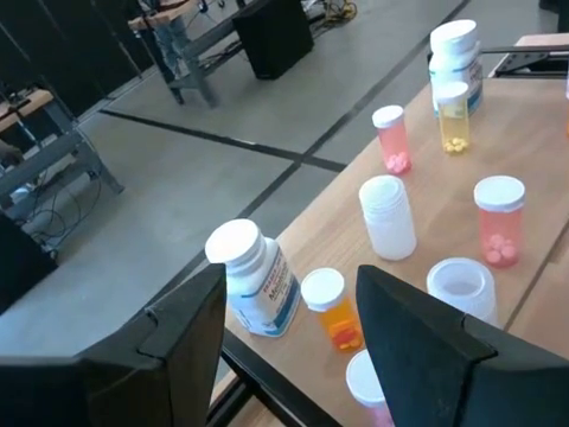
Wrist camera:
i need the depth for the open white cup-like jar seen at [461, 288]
Roughly 20.6 cm.
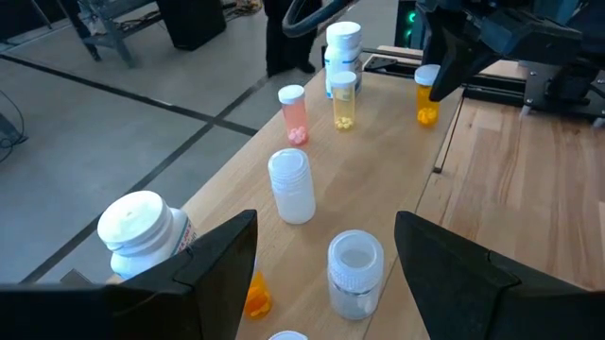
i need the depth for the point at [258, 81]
Roughly 254.5 cm.
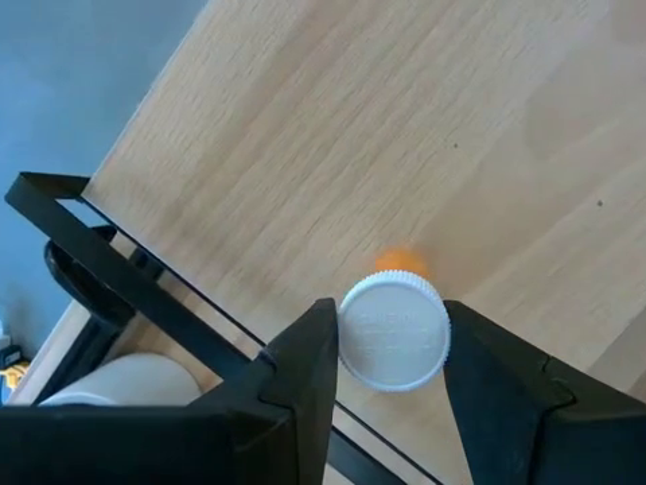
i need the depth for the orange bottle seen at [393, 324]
Roughly 9.2 cm.
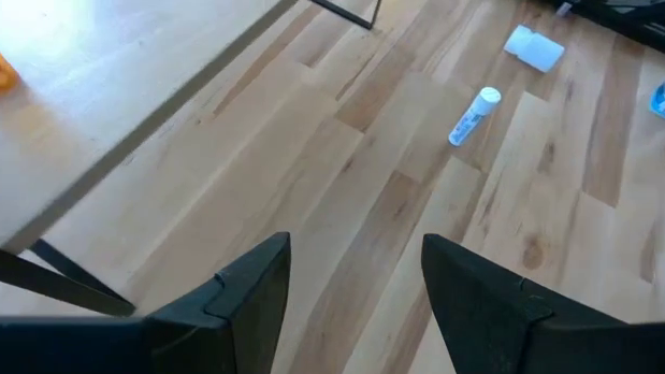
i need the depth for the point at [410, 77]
Roughly 41.2 cm.
